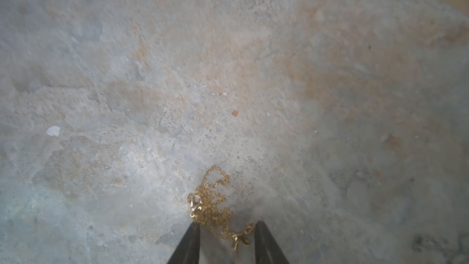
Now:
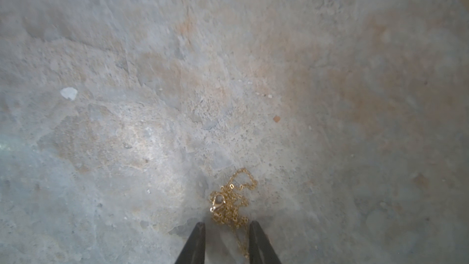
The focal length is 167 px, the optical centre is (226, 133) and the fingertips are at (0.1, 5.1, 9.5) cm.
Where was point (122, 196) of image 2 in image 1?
[109, 214]
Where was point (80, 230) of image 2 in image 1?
[76, 255]
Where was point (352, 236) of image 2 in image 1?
[336, 213]
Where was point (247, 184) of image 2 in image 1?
[220, 180]
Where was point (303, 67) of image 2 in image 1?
[249, 61]
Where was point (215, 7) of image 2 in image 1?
[163, 30]
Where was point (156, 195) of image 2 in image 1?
[138, 207]
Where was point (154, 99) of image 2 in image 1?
[124, 120]
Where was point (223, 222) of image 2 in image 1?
[204, 222]
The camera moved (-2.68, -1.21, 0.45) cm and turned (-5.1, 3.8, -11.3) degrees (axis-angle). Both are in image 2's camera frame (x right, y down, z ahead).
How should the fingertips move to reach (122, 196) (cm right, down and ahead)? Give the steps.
In image 1: (109, 214)
Lens distortion: small
Corrected for the turn = (109, 214) rotated by (5.1, -3.8, 11.3) degrees = (83, 175)
Disparity in x = 83 - 122 = -39 px
Pixels from centre = 83 - 226 = -143 px
Depth = (focal length * move right - pixels from centre * move ahead) / disparity = (167 * (-2.68) - (-143) * 0.45) / (-39) = (-447.56 - (-64.35)) / (-39) = -383.21 / (-39) = 9.8 cm
Right of the camera: about -6.1 cm
Down from the camera: about 3.4 cm
From the fingertips = (right, down, depth) - fingertips = (-6.1, 3.4, 9.8) - (0.1, 5.1, 9.5) = (-6.2, -1.7, 0.3) cm
If I closed now, would that point be between the fingertips? no
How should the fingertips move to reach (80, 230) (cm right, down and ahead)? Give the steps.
In image 1: (76, 255)
Lens distortion: small
Corrected for the turn = (76, 255) rotated by (5.1, -3.8, 11.3) degrees = (43, 208)
Disparity in x = 43 - 80 = -37 px
Pixels from centre = 43 - 226 = -183 px
Depth = (focal length * move right - pixels from centre * move ahead) / disparity = (167 * (-2.68) - (-183) * 0.45) / (-37) = (-447.56 - (-82.35)) / (-37) = -365.21 / (-37) = 9.9 cm
Right of the camera: about -8.7 cm
Down from the camera: about 5.3 cm
From the fingertips = (right, down, depth) - fingertips = (-8.7, 5.3, 9.9) - (0.1, 5.1, 9.5) = (-8.8, 0.2, 0.4) cm
If I closed now, would that point be between the fingertips? no
